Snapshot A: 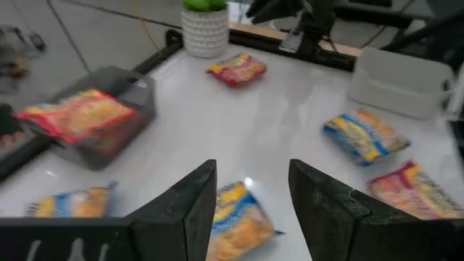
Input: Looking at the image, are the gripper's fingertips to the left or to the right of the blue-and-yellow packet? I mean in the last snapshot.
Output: Left.
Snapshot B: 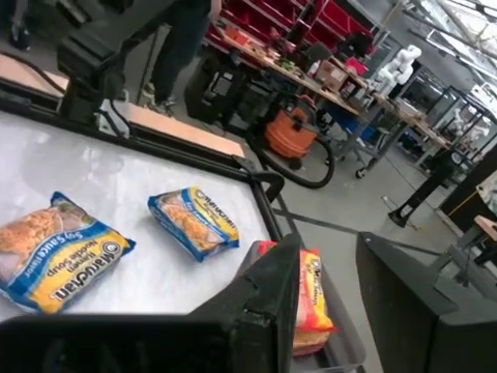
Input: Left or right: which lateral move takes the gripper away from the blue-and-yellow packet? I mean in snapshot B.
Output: Right.
